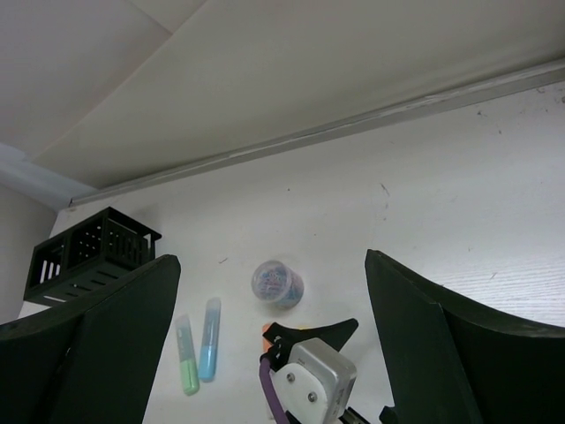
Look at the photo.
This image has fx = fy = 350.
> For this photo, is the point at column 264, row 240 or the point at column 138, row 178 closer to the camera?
The point at column 264, row 240.
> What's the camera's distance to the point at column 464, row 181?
About 47.7 cm.
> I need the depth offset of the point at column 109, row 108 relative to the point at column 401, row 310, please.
About 52.5 cm.
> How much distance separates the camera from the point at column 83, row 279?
About 56.4 cm.
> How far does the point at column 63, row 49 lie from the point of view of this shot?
About 52.0 cm.
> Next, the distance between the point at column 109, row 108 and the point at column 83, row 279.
About 30.6 cm.
